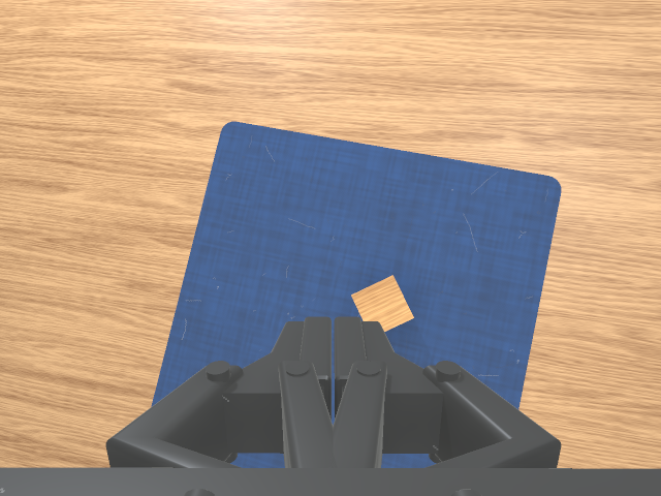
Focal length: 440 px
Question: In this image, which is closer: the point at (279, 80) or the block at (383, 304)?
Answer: block at (383, 304)

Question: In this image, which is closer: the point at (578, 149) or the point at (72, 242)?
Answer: point at (578, 149)

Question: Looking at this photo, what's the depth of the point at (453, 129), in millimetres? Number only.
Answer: 415

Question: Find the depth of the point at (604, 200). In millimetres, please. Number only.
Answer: 388

